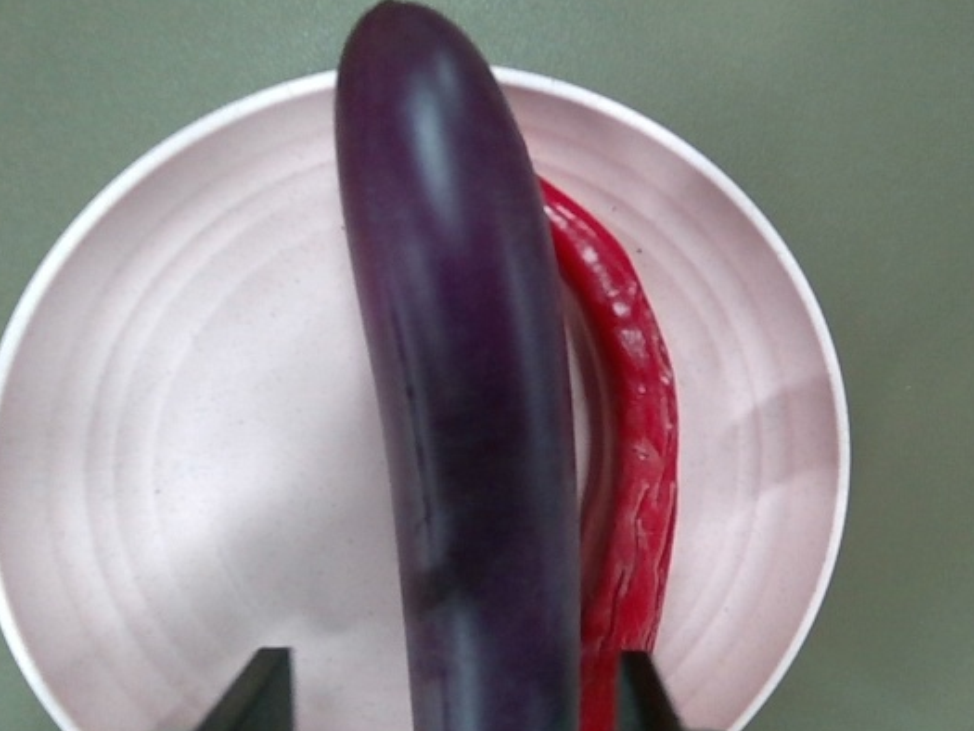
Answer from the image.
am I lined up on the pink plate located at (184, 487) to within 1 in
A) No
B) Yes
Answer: A
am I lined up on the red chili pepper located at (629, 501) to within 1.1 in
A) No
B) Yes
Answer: A
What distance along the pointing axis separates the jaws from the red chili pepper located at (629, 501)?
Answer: 14 mm
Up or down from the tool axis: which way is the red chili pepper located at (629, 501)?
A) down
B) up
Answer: B
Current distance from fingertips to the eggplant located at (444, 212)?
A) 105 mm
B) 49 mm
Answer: A
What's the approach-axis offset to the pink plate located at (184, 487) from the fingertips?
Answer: 11 mm
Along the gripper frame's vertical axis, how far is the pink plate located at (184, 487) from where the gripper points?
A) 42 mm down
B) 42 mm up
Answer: B
